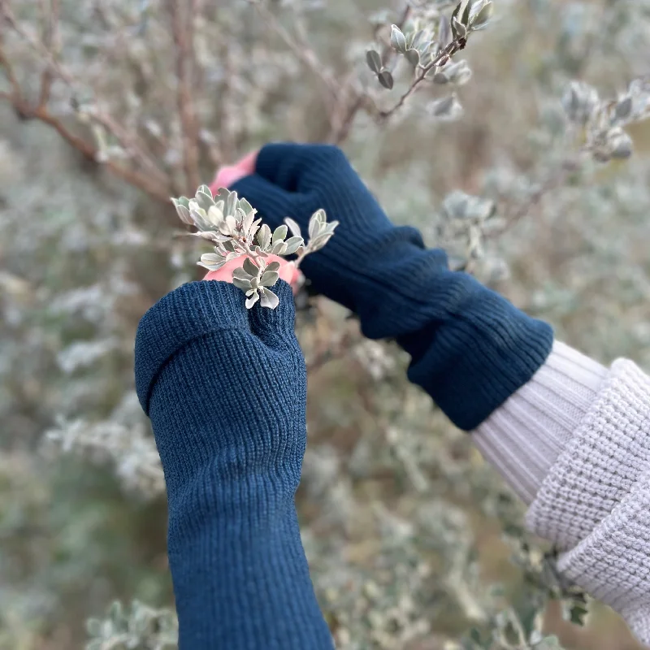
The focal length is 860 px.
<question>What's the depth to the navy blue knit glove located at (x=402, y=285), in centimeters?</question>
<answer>It's about 50.8 centimeters away.</answer>
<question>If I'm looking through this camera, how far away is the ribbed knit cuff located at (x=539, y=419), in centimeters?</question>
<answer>Estimated at 49.6 centimeters.</answer>
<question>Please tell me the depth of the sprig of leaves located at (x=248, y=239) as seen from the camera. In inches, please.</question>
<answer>Roughly 17.5 inches from the viewpoint.</answer>
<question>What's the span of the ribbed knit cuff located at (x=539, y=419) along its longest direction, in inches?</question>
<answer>I'd say 3.3 inches.</answer>
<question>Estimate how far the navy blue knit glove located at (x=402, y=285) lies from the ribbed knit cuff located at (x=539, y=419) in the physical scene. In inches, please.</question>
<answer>approx 4.4 inches</answer>
